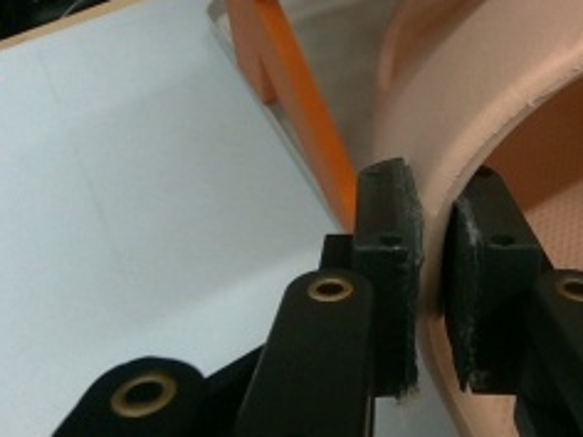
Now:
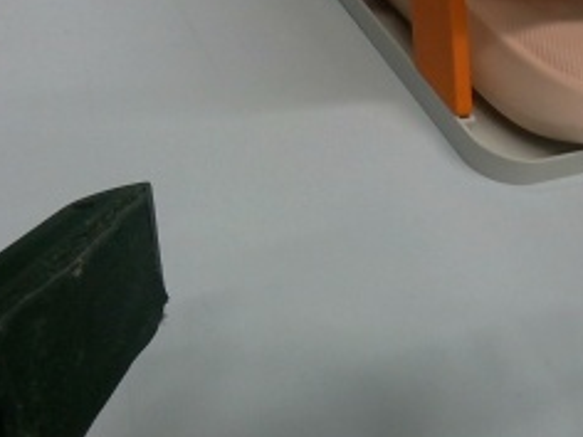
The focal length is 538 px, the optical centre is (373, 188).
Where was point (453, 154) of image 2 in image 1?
hidden
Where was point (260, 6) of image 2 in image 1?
[174, 145]
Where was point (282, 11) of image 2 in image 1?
[198, 144]
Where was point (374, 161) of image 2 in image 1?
hidden
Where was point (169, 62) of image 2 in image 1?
[77, 269]
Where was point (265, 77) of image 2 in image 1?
[177, 257]
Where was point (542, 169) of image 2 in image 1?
hidden
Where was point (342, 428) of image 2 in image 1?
out of view
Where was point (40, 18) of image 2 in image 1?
out of view
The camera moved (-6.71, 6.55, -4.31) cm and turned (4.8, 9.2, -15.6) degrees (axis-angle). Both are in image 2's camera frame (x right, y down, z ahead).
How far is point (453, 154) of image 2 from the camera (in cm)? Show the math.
Match in image 1: hidden, so can't triangulate
Depth by eye ~ 21.4 cm
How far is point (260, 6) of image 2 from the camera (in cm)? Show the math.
Match in image 1: (174, 145)
Lens distortion: small
Without the rotation = (174, 145) rotated by (-4.8, -9.2, 15.6) degrees = (86, 121)
Parallax in x = 86 - 260 = -174 px
Pixels from centre = 86 - 373 = -287 px
Depth = (focal length * move right - pixels from centre * move ahead) / parallax = (538 * (-6.71) - (-287) * (-4.31)) / (-174) = (-3609.98 - 1236.97) / (-174) = -4846.95 / (-174) = 27.9 cm
